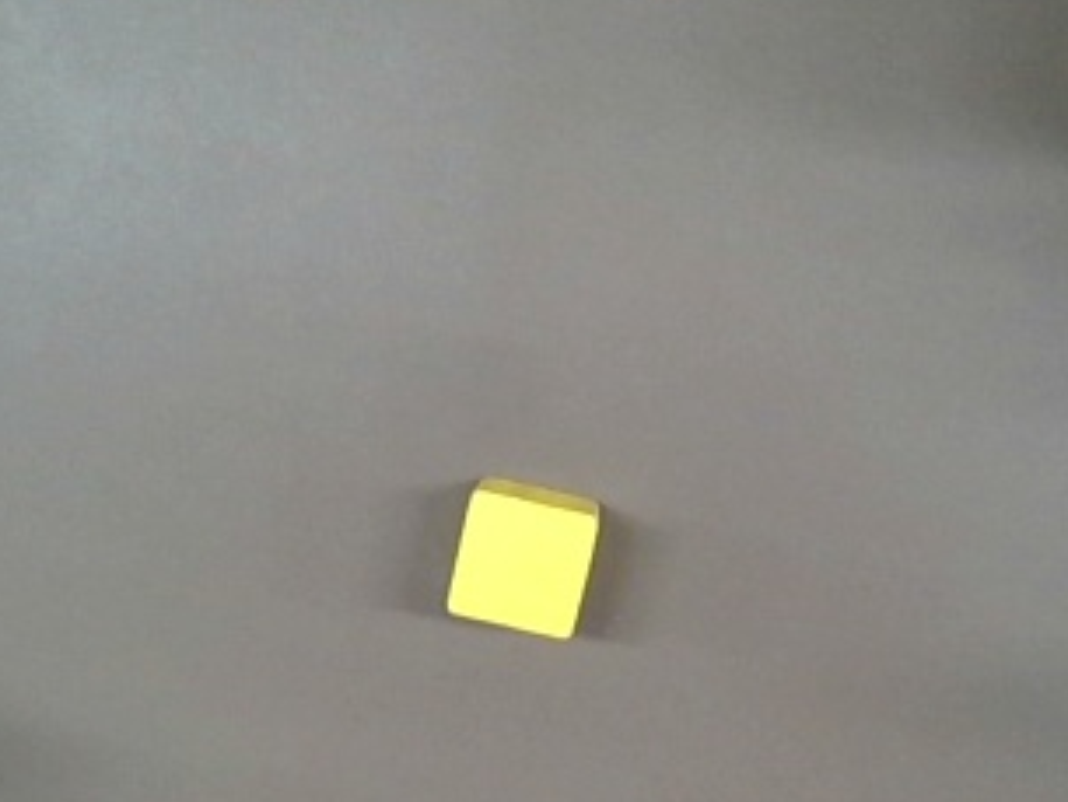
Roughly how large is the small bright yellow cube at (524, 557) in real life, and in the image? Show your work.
Actual span ≈ 5.4 cm
Opposite edges: (510, 625), (540, 488)
Span in pixels = sqrt((540 - 510)^2 + (625 - 488)^2) = 140 px
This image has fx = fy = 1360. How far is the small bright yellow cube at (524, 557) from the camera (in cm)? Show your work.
Depth = focal length * actual span / span in pixels = 1360 * 5.4 / 140 = 52.5 cm
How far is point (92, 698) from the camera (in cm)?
58.8
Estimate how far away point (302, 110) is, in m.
0.538
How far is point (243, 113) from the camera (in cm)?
54.0
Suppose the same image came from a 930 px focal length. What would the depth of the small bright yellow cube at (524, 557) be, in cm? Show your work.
Depth = focal length * actual span / span in pixels = 930 * 5.4 / 140 = 35.9 cm
